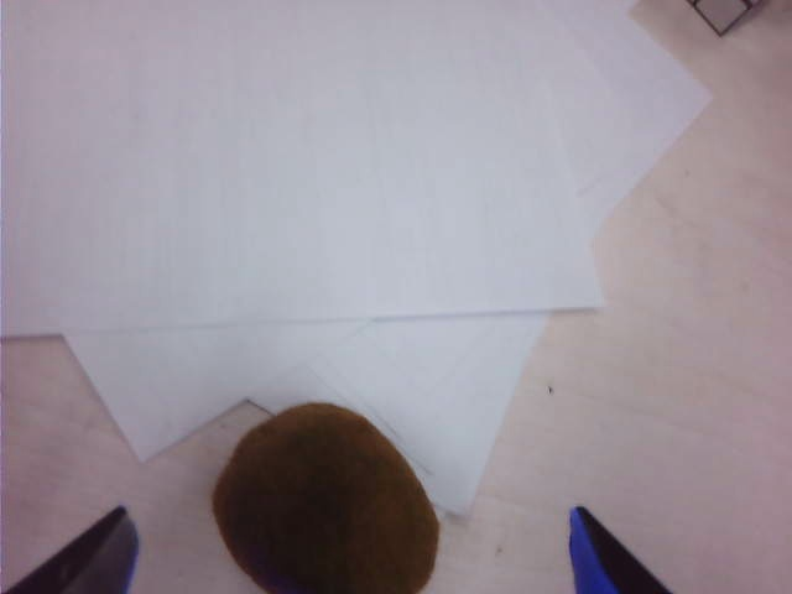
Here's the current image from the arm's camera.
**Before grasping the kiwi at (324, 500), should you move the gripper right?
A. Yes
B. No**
B

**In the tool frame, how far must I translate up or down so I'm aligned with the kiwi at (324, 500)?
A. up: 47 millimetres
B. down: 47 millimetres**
B

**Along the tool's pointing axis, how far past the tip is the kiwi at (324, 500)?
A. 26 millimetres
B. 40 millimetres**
B

